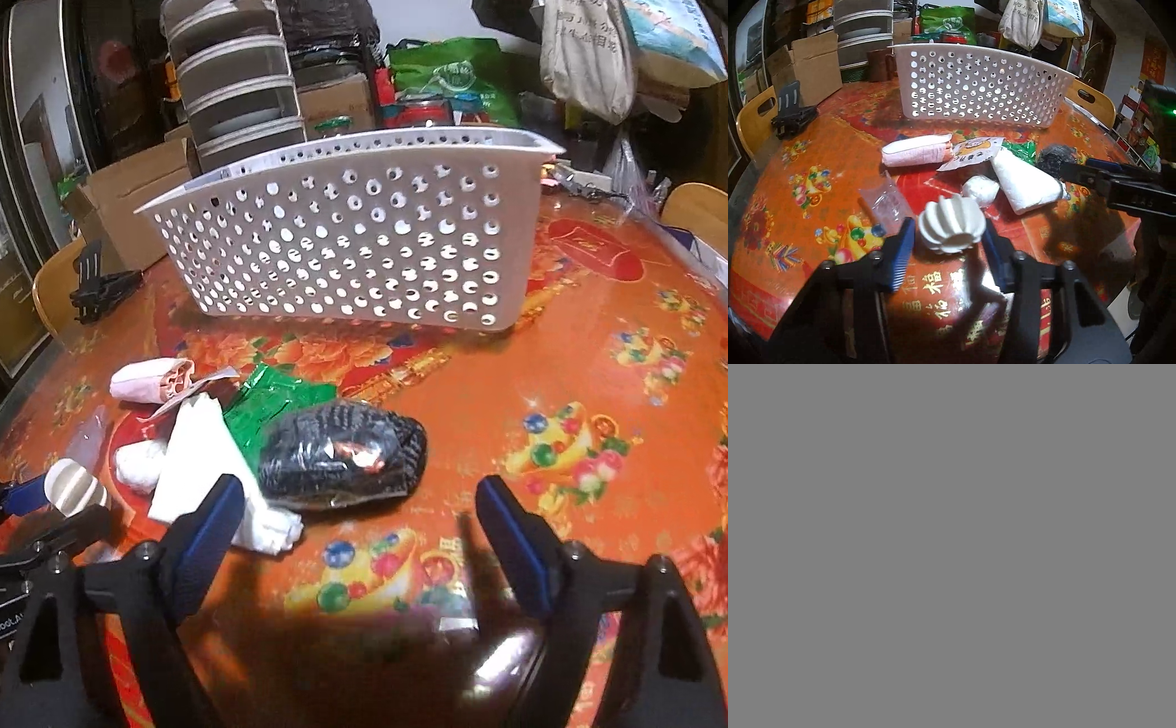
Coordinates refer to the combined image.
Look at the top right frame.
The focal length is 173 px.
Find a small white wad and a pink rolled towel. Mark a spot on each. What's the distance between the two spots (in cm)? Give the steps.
Small white wad: pixel (980, 190), depth ≈ 13.7 cm
Pink rolled towel: pixel (918, 154), depth ≈ 17.2 cm
Offset across the image ≈ 6.5 cm
Depth offset = 17.2 - 13.7 = 3.5 cm
Total distance = √(offset across the image² + depth offset²) = √(6.5² + 3.5²) = 7.4 cm
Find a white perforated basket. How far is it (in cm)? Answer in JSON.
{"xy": [980, 87], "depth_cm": 21.2}
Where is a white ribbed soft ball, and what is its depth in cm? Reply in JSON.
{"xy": [952, 225], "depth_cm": 9.6}
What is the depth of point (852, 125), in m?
0.256
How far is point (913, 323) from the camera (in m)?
0.084
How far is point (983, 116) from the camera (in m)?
0.252
